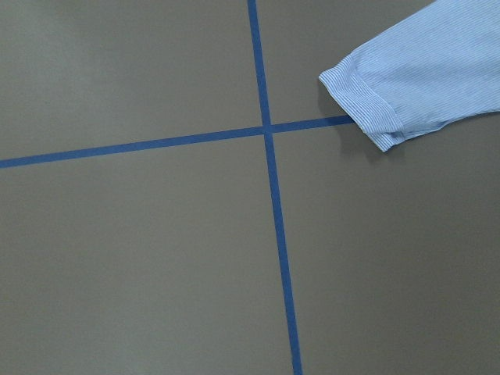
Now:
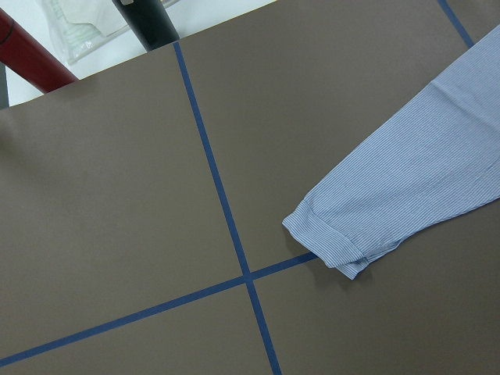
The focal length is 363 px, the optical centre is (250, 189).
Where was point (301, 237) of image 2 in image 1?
[338, 94]
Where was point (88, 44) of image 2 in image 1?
out of view
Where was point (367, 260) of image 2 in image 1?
[404, 136]
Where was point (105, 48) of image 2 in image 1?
out of view
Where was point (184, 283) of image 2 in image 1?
[196, 122]
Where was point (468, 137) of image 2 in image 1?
out of view
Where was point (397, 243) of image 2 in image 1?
[442, 124]
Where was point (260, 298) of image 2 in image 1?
[277, 154]
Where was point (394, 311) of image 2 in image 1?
[417, 193]
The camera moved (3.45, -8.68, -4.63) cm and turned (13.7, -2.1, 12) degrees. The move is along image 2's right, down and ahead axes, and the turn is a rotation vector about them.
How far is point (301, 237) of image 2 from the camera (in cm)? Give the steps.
Same point in image 1: (338, 94)
Lens distortion: small
Without the rotation = (338, 94) rotated by (-13.7, 2.1, -12) degrees = (336, 165)
Disparity in y = 165 - 237 = -72 px
Pixels from centre = 165 - 189 = -24 px
Depth = (focal length * move down - pixels from centre * move ahead) / disparity = (363 * (-8.68) - (-24) * (-4.63)) / (-72) = (-3150.84 - 111.12) / (-72) = -3261.96 / (-72) = 45.3 cm
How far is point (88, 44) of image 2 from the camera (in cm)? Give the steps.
Same point in image 1: out of view, so can't triangulate
Depth by eye: about 74.7 cm
